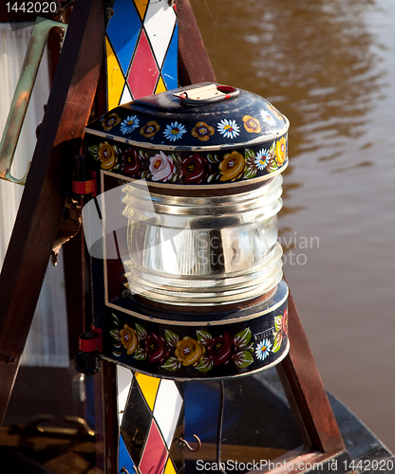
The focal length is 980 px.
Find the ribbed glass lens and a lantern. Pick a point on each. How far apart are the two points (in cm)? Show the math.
Ribbed glass lens: pixel (202, 246), depth ≈ 121.7 cm
Lantern: pixel (190, 231), depth ≈ 121.0 cm
Difference in the image plane ≈ 2.3 cm
Depth difference = 121.7 - 121.0 = 0.7 cm
Straight-line distance = sqrt(difference in the image plane^2 + depth difference^2) = sqrt(2.3^2 + 0.7^2) = 2.4 cm
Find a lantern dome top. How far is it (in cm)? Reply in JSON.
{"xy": [194, 118], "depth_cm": 118.0}
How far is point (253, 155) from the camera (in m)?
1.19
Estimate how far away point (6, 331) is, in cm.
123.6
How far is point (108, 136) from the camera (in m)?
1.20
